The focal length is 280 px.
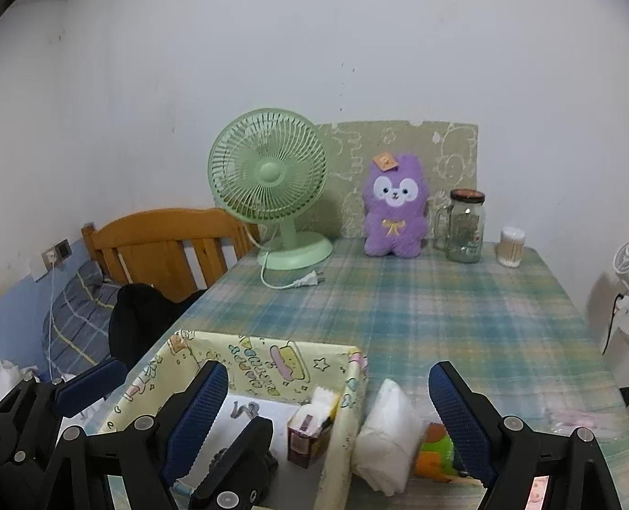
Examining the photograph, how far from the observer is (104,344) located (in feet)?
2.299

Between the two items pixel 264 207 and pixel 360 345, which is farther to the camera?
pixel 264 207

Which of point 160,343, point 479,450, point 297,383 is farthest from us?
point 160,343

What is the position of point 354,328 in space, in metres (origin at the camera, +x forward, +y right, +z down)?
(0.392, 0.058, 0.104)

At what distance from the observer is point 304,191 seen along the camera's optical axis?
503 millimetres

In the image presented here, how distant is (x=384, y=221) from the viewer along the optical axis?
0.555 metres

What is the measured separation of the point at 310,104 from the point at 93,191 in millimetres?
993

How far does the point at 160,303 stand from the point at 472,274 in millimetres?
891

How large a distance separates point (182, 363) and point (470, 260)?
529 mm

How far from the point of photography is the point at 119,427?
16.7cm

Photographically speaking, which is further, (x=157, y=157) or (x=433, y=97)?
(x=157, y=157)

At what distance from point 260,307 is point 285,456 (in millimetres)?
283

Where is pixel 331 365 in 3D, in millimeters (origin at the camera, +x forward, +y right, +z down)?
(229, 14, 95)

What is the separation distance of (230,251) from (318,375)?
2.137 ft

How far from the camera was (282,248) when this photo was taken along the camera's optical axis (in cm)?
63.4

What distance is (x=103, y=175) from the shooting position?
866mm

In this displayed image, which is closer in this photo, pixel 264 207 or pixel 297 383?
pixel 297 383

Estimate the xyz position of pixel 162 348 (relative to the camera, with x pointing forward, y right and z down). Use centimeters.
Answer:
(24.7, -15.6, 9.0)

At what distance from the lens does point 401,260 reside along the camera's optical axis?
22.12 inches

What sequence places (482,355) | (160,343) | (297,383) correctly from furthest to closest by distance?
(160,343)
(482,355)
(297,383)

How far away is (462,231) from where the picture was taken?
0.496 metres

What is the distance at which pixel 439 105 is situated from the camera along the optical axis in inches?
20.01

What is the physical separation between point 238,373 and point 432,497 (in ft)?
0.738
